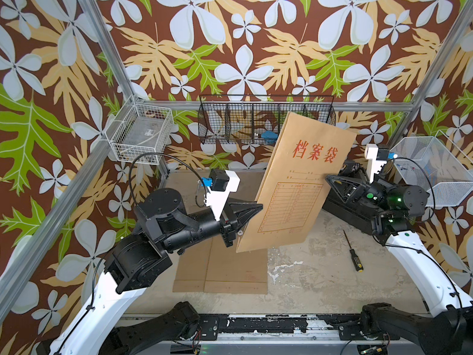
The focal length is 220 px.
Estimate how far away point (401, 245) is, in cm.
50.8
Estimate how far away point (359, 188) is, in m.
0.508
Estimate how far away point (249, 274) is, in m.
0.874
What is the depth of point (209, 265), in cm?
89.5
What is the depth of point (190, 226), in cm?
40.4
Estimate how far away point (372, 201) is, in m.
0.567
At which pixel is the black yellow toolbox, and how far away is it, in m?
(356, 213), 0.921 m
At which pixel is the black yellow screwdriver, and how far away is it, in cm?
(357, 262), 88.0 cm
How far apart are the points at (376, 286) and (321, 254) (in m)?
0.230
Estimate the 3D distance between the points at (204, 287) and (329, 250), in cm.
52.9
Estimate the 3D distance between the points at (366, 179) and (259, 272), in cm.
55.3
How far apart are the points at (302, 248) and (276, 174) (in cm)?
58.9
